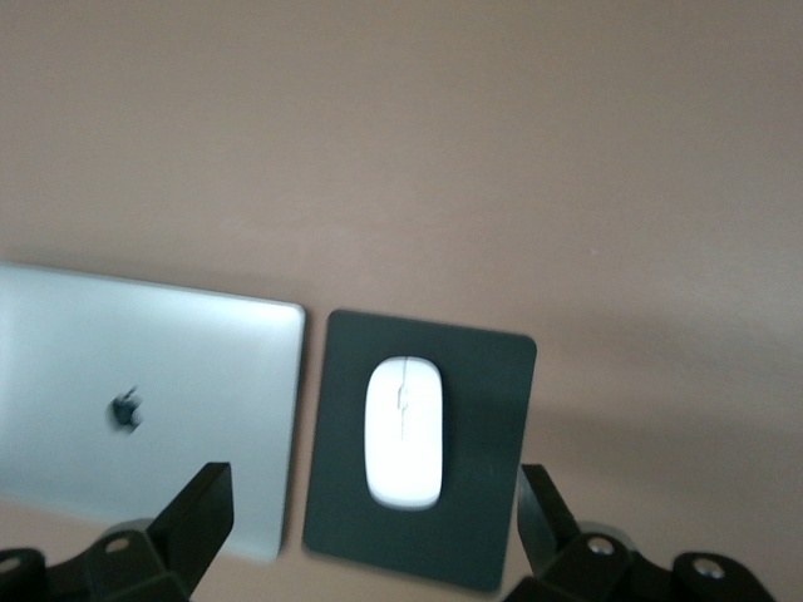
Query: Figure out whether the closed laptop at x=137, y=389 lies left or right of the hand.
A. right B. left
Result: B.
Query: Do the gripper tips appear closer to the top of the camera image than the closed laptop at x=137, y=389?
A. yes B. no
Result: B.
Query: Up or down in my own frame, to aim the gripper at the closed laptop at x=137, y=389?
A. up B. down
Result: B.
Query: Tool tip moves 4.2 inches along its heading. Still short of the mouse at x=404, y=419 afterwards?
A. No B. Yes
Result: B.
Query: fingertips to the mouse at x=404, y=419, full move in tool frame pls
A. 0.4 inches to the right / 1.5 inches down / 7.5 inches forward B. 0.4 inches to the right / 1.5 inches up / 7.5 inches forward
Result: A.
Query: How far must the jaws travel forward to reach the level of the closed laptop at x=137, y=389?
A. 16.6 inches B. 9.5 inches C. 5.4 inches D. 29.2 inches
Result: B.
